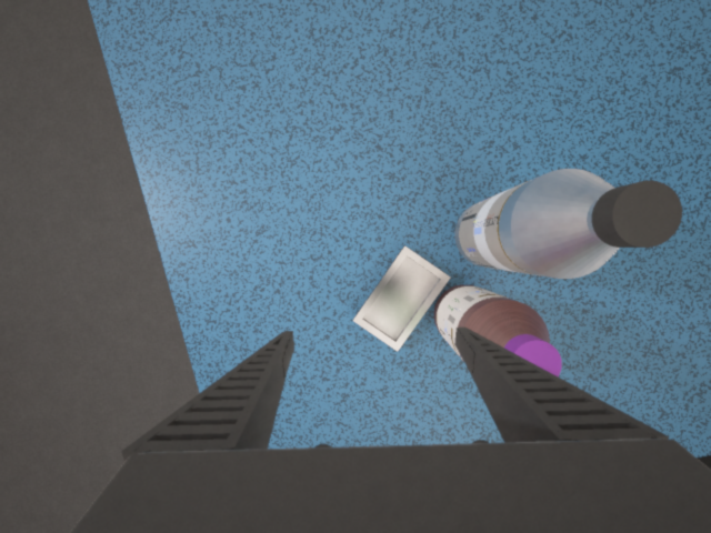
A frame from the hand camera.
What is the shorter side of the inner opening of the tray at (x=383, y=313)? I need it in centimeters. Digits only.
4.2
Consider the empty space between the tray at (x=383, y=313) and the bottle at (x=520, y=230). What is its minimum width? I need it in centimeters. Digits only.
2.6
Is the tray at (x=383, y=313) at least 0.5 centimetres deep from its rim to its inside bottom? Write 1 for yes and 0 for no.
1
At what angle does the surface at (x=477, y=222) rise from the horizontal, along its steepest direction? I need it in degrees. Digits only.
90
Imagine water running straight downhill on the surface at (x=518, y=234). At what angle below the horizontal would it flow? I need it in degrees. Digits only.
60
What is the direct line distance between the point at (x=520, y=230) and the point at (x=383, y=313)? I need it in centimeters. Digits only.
16.8
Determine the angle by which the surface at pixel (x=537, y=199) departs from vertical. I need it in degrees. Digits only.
31
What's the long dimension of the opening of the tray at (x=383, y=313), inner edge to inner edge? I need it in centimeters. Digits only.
8.0
